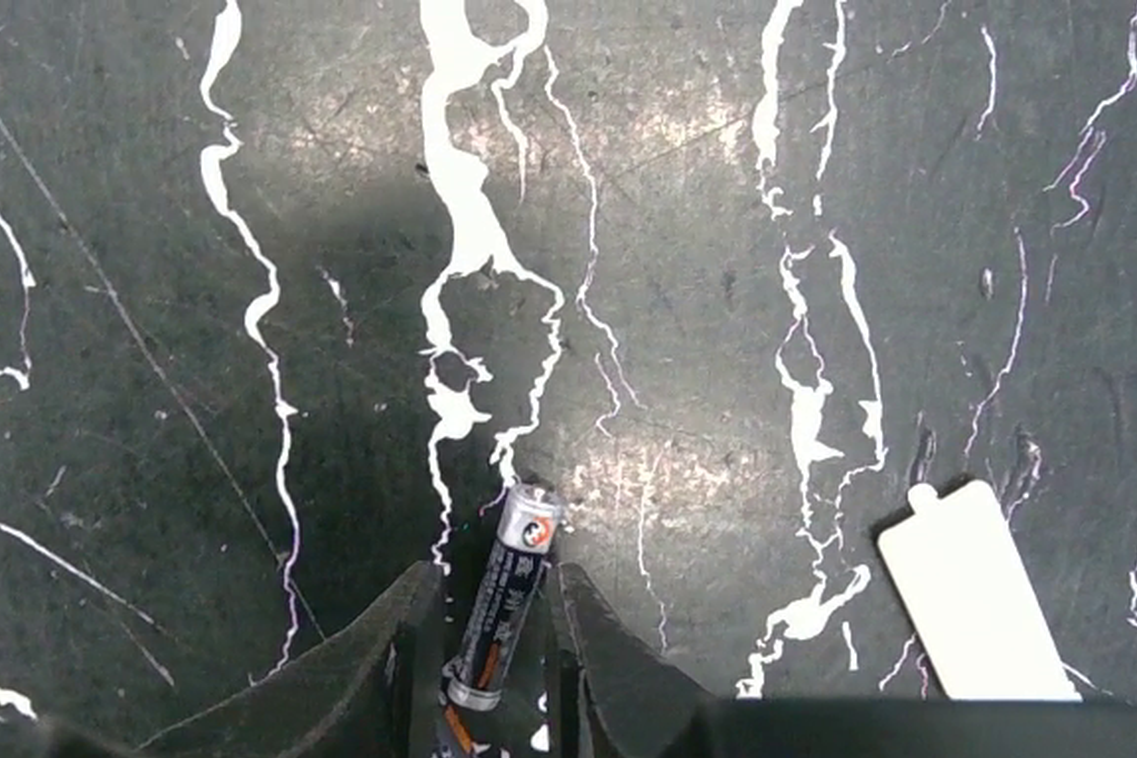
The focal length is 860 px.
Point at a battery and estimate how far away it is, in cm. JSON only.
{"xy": [478, 670], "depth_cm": 15.6}
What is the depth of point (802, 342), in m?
0.154
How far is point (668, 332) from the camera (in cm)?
15.1
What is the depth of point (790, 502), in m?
0.163
